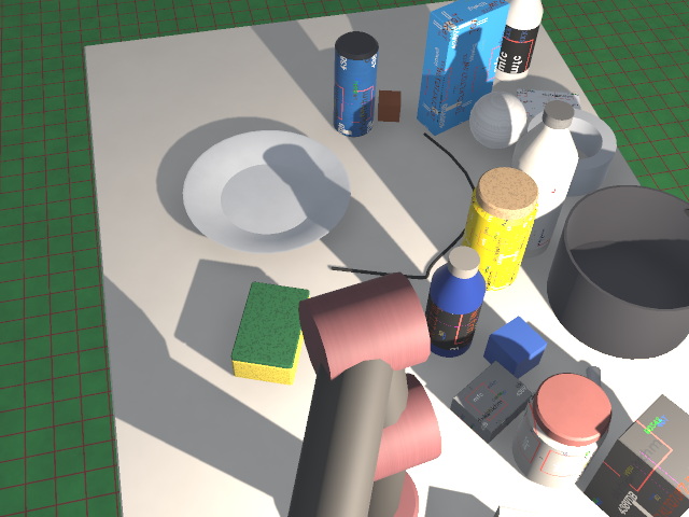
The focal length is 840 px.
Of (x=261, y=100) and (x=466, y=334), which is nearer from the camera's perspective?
(x=466, y=334)

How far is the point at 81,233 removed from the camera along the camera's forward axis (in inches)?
78.30

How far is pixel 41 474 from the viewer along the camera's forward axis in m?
1.619

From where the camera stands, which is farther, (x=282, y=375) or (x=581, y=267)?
(x=581, y=267)

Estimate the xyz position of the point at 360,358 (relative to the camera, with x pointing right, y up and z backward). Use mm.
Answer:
(11, -69, -579)

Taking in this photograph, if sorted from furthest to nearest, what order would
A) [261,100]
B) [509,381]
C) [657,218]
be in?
[261,100]
[657,218]
[509,381]

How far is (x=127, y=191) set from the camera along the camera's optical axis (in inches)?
40.65

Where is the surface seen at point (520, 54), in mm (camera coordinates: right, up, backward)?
(239, 277, -1140)

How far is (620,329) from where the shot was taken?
86.3 cm

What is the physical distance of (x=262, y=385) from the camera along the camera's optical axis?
87.2 cm

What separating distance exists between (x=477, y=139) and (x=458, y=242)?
0.160 meters

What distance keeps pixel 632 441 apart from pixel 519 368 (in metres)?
0.168

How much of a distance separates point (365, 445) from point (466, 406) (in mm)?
286

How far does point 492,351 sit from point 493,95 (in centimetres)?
35.2

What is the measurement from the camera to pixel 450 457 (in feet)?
2.716

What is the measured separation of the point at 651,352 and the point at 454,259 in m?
0.258

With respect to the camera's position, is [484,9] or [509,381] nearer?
[509,381]

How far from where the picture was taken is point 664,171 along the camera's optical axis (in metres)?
2.166

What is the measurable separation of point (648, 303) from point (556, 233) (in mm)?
136

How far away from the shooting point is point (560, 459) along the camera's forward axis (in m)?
0.757

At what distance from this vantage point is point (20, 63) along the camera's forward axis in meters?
2.361

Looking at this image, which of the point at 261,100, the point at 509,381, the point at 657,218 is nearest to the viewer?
the point at 509,381

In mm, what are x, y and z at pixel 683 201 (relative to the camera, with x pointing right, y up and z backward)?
(370, 62, -917)
